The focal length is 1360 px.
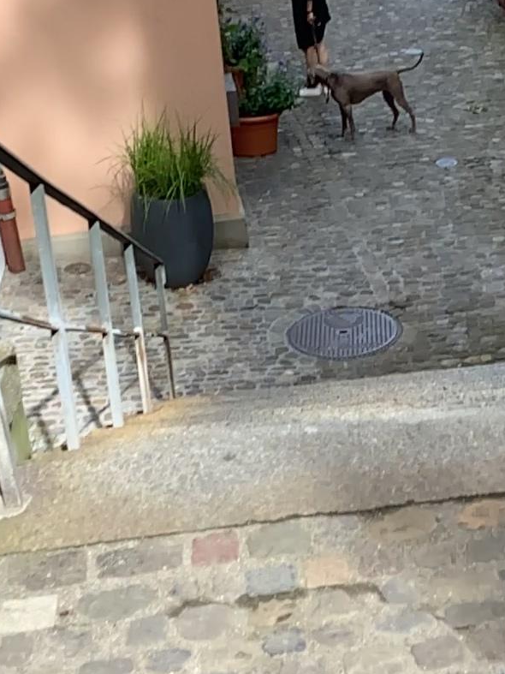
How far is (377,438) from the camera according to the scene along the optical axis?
3168mm

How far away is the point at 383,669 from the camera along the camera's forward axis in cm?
248

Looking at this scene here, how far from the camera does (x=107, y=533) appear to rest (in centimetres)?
289

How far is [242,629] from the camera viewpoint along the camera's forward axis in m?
2.61

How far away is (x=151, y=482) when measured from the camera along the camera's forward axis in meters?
3.13
